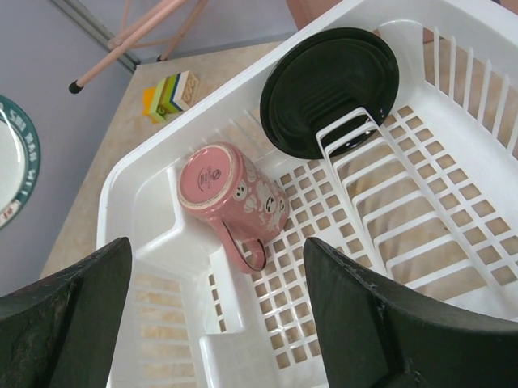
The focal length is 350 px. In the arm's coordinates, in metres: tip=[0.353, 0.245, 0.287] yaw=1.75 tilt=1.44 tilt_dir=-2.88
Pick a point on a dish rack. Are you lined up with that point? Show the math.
Dish rack: at (439, 204)
Spot straight below the gripper: (361, 334)
Error right in the image: about 0.100 m
Error up in the image: about 0.112 m
Image right, in the arm's axes = (cos(yaw), sin(yaw)) = (cos(1.75), sin(1.75)) = (-0.178, 0.984)
Image up, in the arm's axes = (-sin(yaw), cos(yaw)) = (-0.984, -0.178)
Move = error right * image right + error up * image up = 0.100 * (-0.178, 0.984) + 0.112 * (-0.984, -0.178) = (-0.128, 0.078) m
Goal = tip + move = (0.353, 0.245) + (-0.128, 0.078) = (0.225, 0.323) m
Length of the move = sqrt((-0.128)^2 + 0.078^2) = 0.150 m
Lined up (within 0.02 m)? 0.150 >= 0.02, so no
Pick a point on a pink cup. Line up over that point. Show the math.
Pink cup: at (230, 196)
Spot straight below the gripper: (361, 334)
Error right in the image: about -0.076 m
Error up in the image: about 0.119 m
Image right, in the arm's axes = (cos(yaw), sin(yaw)) = (cos(1.75), sin(1.75)) = (-0.178, 0.984)
Image up, in the arm's axes = (-sin(yaw), cos(yaw)) = (-0.984, -0.178)
Move = error right * image right + error up * image up = -0.076 * (-0.178, 0.984) + 0.119 * (-0.984, -0.178) = (-0.104, -0.096) m
Goal = tip + move = (0.353, 0.245) + (-0.104, -0.096) = (0.249, 0.149) m
Length of the move = sqrt((-0.104)^2 + (-0.096)^2) = 0.142 m
Lined up before the move (within 0.02 m)? 0.142 >= 0.02, so no
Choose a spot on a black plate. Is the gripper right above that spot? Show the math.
Black plate: at (334, 76)
Spot straight below the gripper: (361, 334)
Error right in the image: about 0.043 m (measured in the arm's xy plane; from this camera angle, the point appears left of the landing spot)
Error up in the image: about 0.235 m
Image right, in the arm's axes = (cos(yaw), sin(yaw)) = (cos(1.75), sin(1.75)) = (-0.178, 0.984)
Image up, in the arm's axes = (-sin(yaw), cos(yaw)) = (-0.984, -0.178)
Move = error right * image right + error up * image up = 0.043 * (-0.178, 0.984) + 0.235 * (-0.984, -0.178) = (-0.239, 0.000) m
Goal = tip + move = (0.353, 0.245) + (-0.239, 0.000) = (0.114, 0.245) m
Length of the move = sqrt((-0.239)^2 + 0.000^2) = 0.239 m
Lined up (within 0.02 m)? 0.239 >= 0.02, so no
